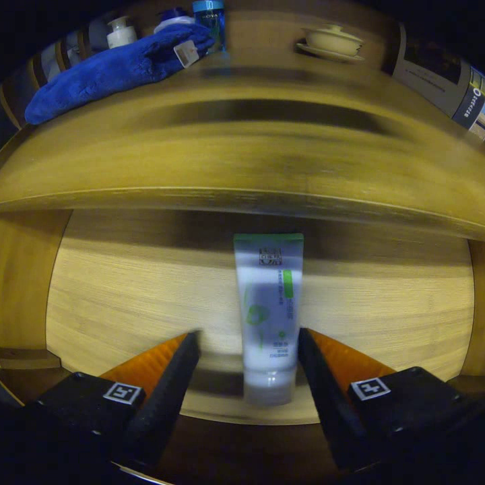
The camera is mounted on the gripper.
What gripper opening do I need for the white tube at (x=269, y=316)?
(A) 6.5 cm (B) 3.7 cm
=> B
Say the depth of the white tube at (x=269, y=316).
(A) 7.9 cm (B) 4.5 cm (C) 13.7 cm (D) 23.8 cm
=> C
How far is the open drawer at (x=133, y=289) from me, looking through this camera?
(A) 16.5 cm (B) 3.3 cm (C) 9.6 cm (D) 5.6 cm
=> A
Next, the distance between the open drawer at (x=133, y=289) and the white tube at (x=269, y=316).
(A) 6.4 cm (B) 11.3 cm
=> B
